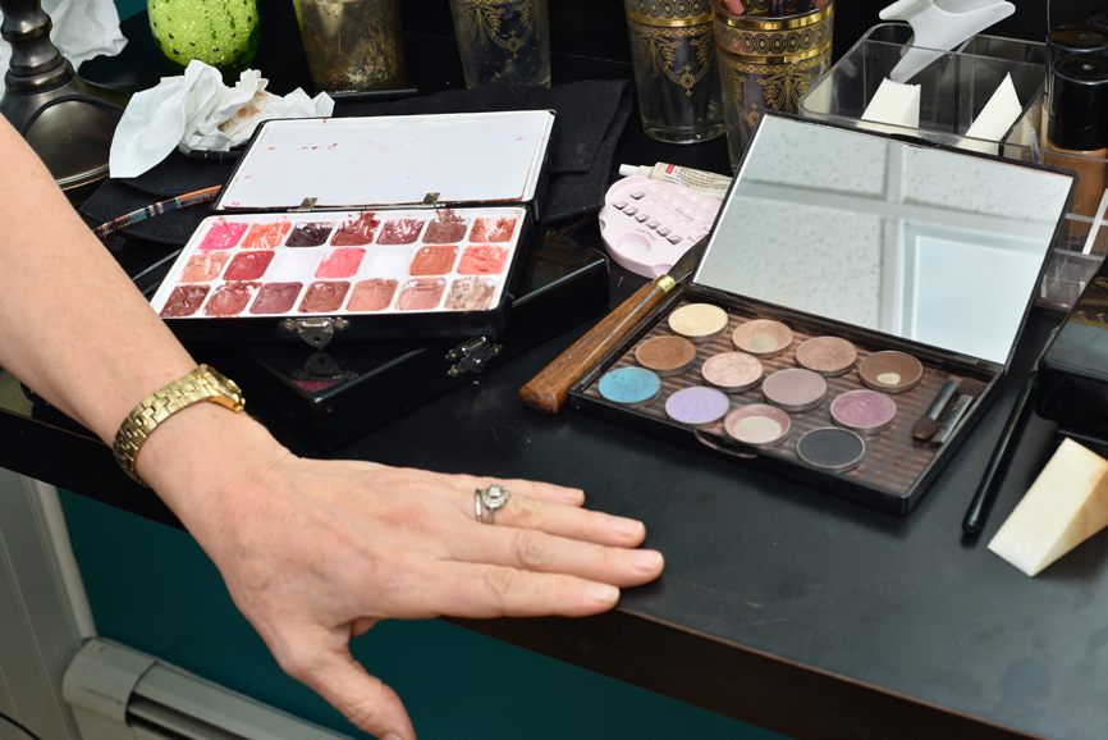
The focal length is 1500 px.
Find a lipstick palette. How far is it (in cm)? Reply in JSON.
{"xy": [362, 231], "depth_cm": 71.7}
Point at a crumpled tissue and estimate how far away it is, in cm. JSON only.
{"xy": [200, 117], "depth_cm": 80.7}
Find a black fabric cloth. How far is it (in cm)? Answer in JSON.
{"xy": [564, 156], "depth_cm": 76.8}
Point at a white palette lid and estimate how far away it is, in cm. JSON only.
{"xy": [390, 161], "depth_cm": 76.3}
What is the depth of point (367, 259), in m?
0.70
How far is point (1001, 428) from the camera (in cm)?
62.1
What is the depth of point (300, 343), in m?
0.66
